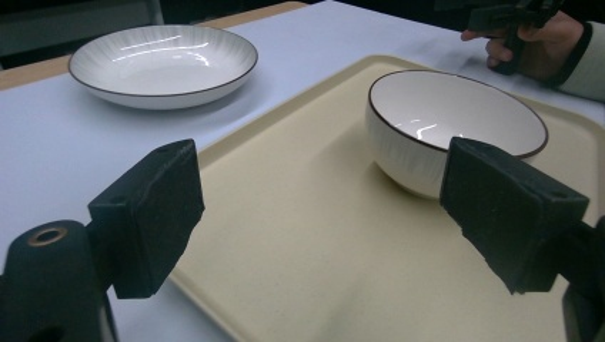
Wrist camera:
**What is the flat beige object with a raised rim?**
A tray

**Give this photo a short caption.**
Gripper reaching toward white dishes on a table

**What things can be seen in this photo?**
A deep white bowl on a beige tray, a shallow white dish on a white table, dark gripper fingers, and a hand holding a black device.

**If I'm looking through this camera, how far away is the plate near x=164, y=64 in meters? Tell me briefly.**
Around 0.359 metres.

